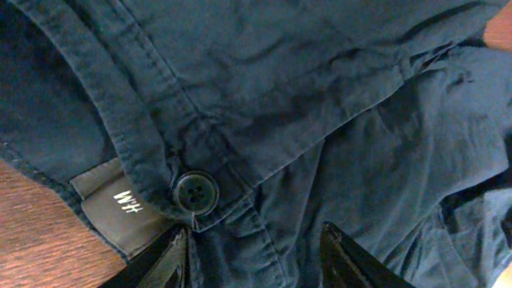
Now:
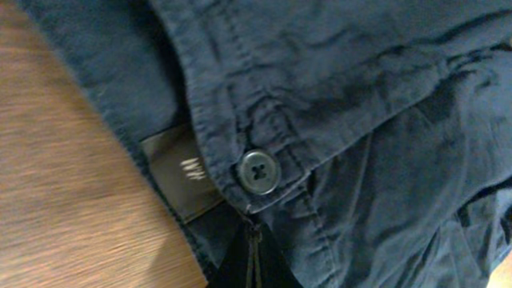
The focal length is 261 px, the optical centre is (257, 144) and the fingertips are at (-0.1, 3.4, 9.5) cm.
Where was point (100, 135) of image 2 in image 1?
[22, 184]
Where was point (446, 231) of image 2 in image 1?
[430, 240]
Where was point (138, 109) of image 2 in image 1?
[53, 152]
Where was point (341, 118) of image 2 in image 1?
[284, 131]
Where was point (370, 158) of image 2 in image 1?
[320, 168]
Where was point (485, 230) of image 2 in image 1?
[476, 235]
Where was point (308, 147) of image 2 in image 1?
[249, 164]
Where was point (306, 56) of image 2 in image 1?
[238, 72]
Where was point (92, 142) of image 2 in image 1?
[14, 193]
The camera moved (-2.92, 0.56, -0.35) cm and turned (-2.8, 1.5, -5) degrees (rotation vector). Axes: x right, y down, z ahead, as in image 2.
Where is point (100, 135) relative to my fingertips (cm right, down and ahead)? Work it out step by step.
Same point in image 1: (22, 184)
Lens distortion: small
Without the rotation = (22, 184) rotated by (2.8, -1.5, 5) degrees = (8, 151)
Parallax in x = 8 - 100 = -92 px
Pixels from centre = 8 - 257 = -249 px
Depth = (focal length × move right - pixels from centre × move ahead) / parallax = (261 × (-2.92) - (-249) × (-0.35)) / (-92) = (-762.12 - 87.15) / (-92) = -849.27 / (-92) = 9.2 cm
Right of the camera = (x - centre x) × depth / focal length = (100 - 257) × 9.2 / 261 = -5.5 cm
Down from the camera = (y - centre y) × depth / focal length = (135 - 144) × 9.2 / 261 = -0.3 cm
Offset = (right, down, depth) - fingertips = (-5.5, -0.3, 9.2) - (-0.1, 3.4, 9.5) = (-5.4, -3.7, -0.3) cm
Between the fingers? no
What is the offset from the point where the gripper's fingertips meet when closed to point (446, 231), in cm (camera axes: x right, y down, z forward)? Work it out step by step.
Same point in image 1: (430, 240)
Lens distortion: small
Without the rotation = (430, 240) rotated by (2.8, -1.5, 5) degrees = (409, 238)
Parallax in x = 409 - 446 = -37 px
Pixels from centre = 409 - 257 = 152 px
Depth = (focal length × move right - pixels from centre × move ahead) / parallax = (261 × (-2.92) - 152 × (-0.35)) / (-37) = (-762.12 - (-53.2)) / (-37) = -708.92 / (-37) = 19.2 cm
Right of the camera ≈ 14.1 cm
Down from the camera ≈ 6.5 cm
Offset = (right, down, depth) - fingertips = (14.1, 6.5, 19.2) - (-0.1, 3.4, 9.5) = (14.2, 3.1, 9.7) cm
Between the fingers? no
